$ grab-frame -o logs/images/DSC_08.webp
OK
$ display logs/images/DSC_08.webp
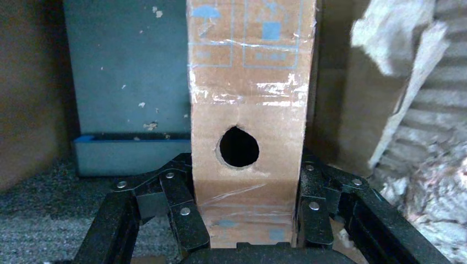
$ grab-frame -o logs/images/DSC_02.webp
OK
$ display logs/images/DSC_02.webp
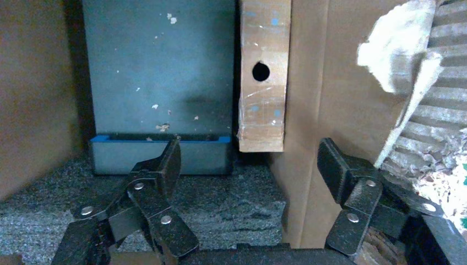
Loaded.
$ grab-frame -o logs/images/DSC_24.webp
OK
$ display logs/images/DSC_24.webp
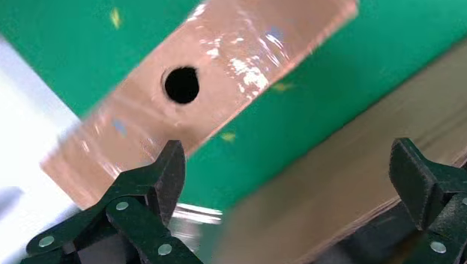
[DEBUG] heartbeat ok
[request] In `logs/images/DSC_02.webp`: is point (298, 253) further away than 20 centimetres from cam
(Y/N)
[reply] N
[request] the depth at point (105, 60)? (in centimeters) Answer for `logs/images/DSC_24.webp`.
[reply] ~39.4 centimetres
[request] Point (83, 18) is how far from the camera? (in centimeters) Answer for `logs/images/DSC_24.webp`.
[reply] ~38.1 centimetres
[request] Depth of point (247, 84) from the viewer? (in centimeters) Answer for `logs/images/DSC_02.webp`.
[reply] ~22.1 centimetres
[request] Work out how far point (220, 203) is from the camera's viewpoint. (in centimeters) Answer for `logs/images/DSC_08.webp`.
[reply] ~11.5 centimetres
